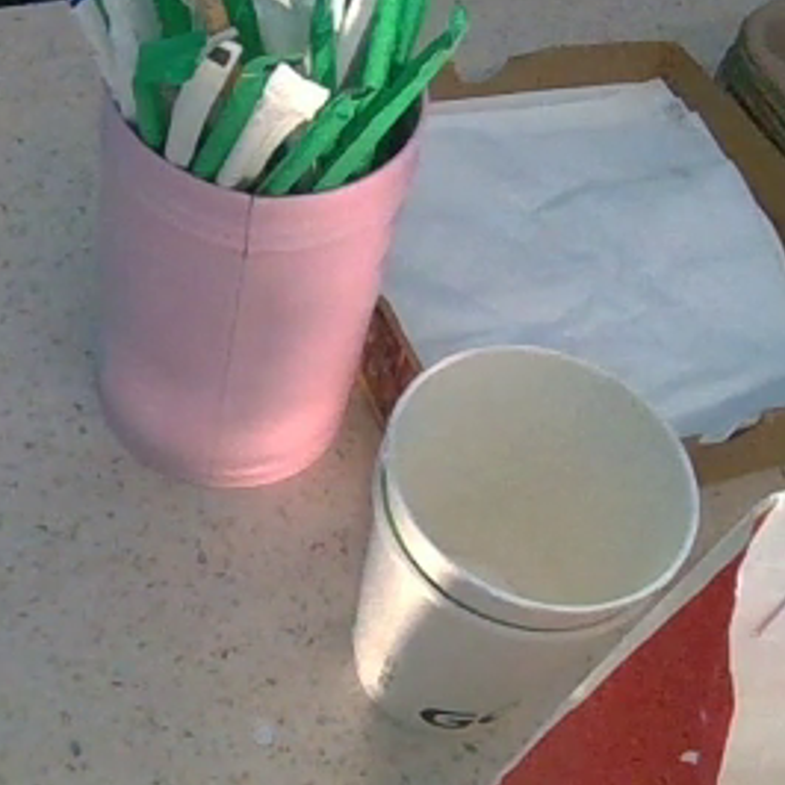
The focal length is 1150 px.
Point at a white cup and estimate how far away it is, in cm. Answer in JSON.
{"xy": [532, 491], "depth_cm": 37.4}
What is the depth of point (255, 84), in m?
0.279
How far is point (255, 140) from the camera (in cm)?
30.3
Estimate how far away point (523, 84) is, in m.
0.559
